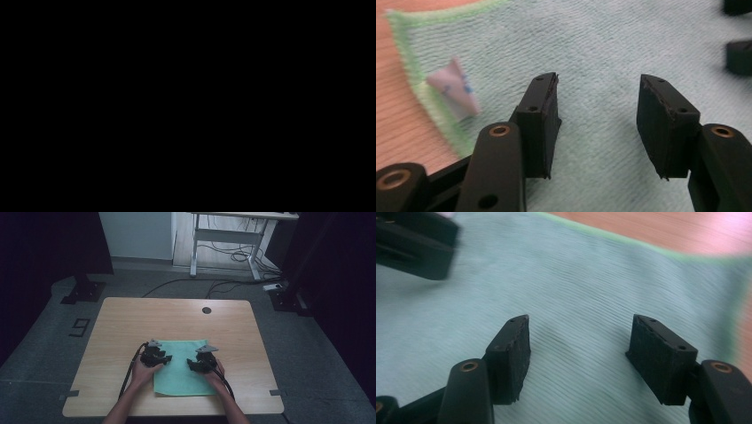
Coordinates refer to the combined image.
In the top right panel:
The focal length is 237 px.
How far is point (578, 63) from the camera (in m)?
0.13
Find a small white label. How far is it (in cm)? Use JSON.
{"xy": [455, 87], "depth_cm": 10.3}
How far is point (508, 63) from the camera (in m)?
0.12
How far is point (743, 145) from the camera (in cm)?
6.3
